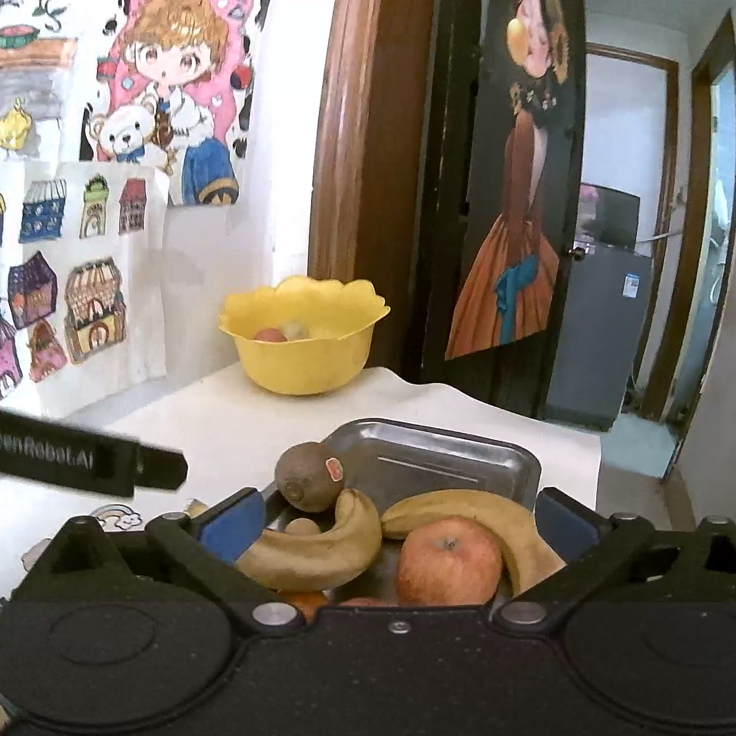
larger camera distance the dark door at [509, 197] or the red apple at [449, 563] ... the dark door
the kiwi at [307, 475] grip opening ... 2.1 inches
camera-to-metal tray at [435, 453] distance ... 16.0 inches
